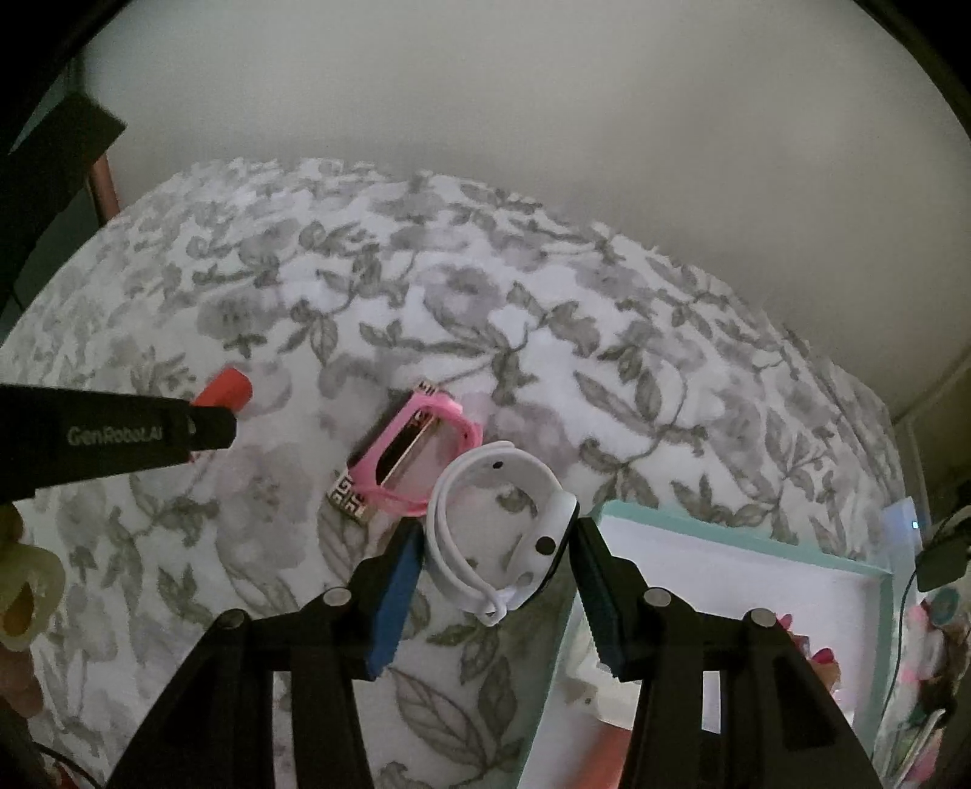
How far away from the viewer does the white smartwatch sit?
approx. 13.6 centimetres
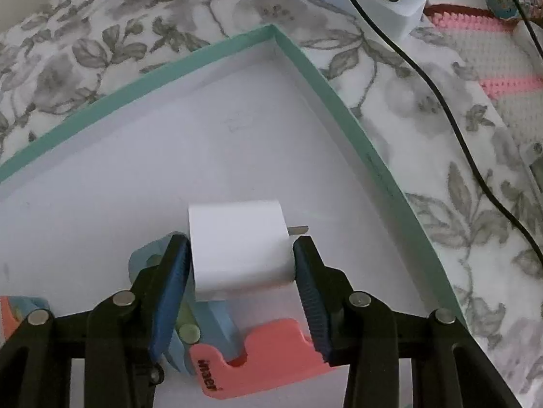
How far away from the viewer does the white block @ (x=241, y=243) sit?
approx. 11.3 centimetres
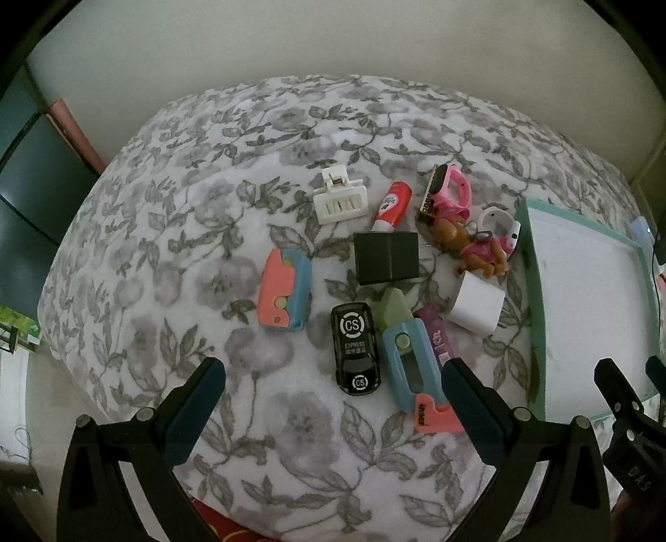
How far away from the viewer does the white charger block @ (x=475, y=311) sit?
approx. 18.0 centimetres
